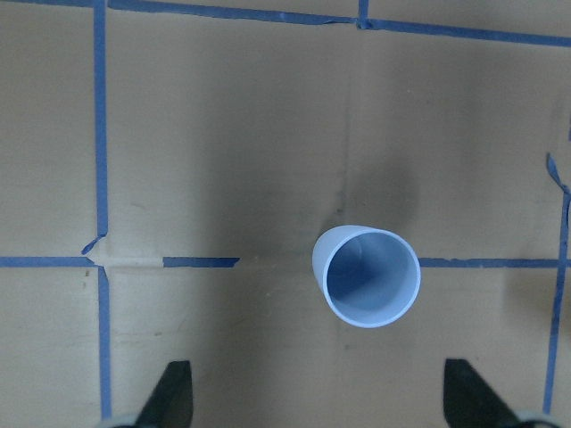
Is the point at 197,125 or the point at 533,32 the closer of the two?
the point at 197,125

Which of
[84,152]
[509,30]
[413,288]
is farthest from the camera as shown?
[509,30]

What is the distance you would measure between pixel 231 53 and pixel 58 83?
6.34 inches

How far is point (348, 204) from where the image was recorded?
1.386 feet

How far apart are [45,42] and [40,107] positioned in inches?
2.31

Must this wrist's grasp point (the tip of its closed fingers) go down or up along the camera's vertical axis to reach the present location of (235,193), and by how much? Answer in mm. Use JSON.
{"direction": "up", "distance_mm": 79}

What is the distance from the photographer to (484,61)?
42.5 centimetres

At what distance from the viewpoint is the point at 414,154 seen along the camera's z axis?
0.426 metres

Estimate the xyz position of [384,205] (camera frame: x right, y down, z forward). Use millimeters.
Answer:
(99, -8, 428)

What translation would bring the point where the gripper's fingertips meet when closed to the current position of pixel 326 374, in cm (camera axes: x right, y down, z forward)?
(2.8, 11.3, 27.8)

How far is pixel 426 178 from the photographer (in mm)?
430

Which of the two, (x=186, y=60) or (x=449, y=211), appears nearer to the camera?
(x=186, y=60)

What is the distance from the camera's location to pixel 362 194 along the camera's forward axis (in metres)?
0.423

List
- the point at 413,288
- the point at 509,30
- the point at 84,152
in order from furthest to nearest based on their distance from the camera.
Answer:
the point at 509,30 → the point at 84,152 → the point at 413,288

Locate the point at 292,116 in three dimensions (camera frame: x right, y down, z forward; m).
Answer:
(0.003, -0.096, 0.406)

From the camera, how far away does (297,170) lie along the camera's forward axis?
413mm

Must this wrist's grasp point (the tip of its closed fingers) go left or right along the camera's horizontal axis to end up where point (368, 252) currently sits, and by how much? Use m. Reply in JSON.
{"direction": "right", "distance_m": 0.068}

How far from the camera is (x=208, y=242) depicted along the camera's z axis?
0.409 meters

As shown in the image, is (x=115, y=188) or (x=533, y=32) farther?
(x=533, y=32)

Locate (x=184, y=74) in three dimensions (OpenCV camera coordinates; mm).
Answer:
(-99, -132, 390)

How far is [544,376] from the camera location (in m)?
0.472

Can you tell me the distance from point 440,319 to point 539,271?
125mm

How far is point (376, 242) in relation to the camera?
385 mm

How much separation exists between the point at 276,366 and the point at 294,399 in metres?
0.042

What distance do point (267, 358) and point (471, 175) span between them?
11.35 inches

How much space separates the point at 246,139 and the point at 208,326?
192 millimetres

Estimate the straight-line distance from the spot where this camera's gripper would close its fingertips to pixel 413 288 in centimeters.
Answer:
19.3
